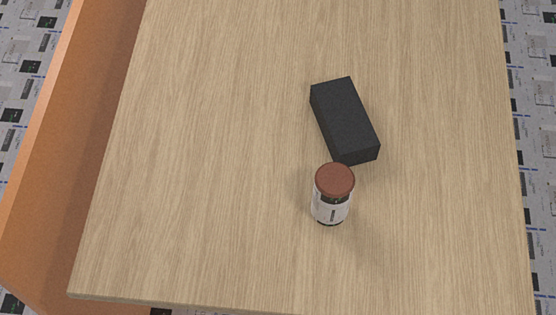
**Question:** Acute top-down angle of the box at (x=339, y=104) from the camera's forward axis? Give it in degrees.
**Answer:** 17 degrees

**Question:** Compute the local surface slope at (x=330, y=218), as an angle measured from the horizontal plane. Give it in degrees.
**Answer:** 90 degrees

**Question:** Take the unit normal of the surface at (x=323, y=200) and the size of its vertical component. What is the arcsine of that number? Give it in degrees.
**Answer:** 0 degrees

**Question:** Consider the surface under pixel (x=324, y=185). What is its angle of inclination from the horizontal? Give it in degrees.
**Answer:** 0 degrees

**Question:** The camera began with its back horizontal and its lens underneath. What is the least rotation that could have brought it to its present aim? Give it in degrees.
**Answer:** 30 degrees

